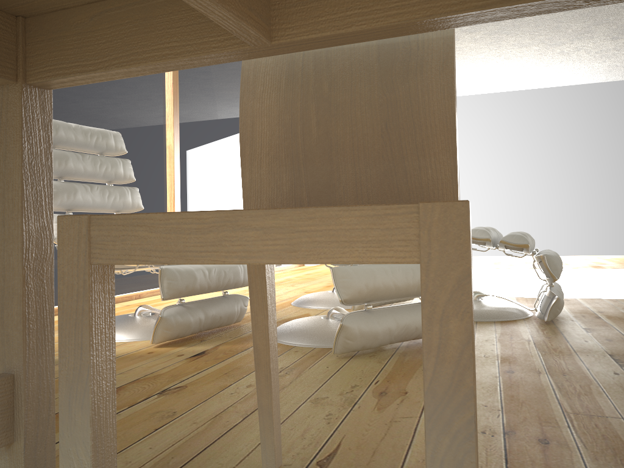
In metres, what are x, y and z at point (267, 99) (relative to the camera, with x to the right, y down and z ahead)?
(-0.07, -0.20, 0.90)

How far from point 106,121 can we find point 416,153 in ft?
9.71

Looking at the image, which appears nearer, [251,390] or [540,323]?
[251,390]

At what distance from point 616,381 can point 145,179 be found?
3092 millimetres

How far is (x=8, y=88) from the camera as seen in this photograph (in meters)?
0.74

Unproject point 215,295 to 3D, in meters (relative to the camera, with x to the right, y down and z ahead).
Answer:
(-0.65, 0.53, 3.66)

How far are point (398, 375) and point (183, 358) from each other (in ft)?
2.41

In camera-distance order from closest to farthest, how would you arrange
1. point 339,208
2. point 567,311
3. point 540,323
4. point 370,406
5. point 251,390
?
point 339,208 → point 370,406 → point 251,390 → point 540,323 → point 567,311

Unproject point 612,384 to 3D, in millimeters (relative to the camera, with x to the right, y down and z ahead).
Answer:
(790, 437, 1418)

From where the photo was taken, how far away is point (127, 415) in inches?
49.4

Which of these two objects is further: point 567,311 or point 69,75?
point 567,311

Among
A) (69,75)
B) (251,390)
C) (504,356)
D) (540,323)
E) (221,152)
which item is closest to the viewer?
(69,75)

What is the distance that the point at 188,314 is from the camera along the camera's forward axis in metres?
2.09

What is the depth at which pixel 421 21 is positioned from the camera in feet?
1.80

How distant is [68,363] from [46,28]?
458 millimetres

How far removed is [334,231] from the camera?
46 centimetres

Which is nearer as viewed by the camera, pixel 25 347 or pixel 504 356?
pixel 25 347

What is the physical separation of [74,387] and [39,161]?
36cm

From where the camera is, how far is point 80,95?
316 cm

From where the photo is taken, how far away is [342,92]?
86cm

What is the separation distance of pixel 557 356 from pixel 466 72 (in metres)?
5.92

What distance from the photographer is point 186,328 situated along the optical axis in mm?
2077

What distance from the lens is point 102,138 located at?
2.69 m
